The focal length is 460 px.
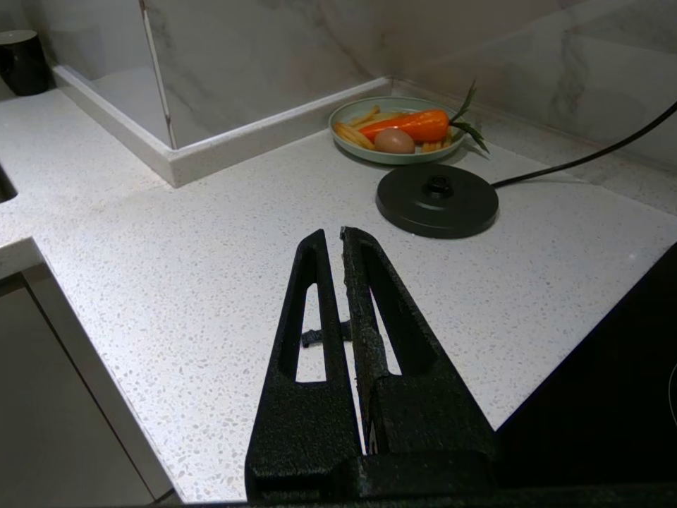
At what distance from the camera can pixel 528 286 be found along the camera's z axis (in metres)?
0.442

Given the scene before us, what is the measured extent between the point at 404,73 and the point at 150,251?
515 millimetres

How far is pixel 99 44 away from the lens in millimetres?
597

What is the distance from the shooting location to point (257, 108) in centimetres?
62.4

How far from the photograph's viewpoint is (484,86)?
66.5 centimetres

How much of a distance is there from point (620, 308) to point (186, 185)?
0.493 metres

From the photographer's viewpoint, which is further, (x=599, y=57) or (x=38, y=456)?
(x=38, y=456)

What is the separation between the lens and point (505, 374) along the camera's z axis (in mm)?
368

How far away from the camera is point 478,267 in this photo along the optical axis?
1.528 feet

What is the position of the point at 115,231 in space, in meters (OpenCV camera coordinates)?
(-0.255, -0.026, 0.502)

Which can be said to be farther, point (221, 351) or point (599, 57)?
point (599, 57)

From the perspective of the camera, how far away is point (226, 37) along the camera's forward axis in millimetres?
540

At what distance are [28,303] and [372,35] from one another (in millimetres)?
619

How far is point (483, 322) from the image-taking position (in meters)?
0.408

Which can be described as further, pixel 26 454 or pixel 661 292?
pixel 26 454

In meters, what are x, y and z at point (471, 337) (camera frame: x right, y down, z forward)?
(0.113, 0.071, 0.396)

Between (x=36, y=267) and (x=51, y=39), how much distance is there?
1.620 ft

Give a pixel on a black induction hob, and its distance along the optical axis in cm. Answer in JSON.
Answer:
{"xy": [648, 367], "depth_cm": 37.4}
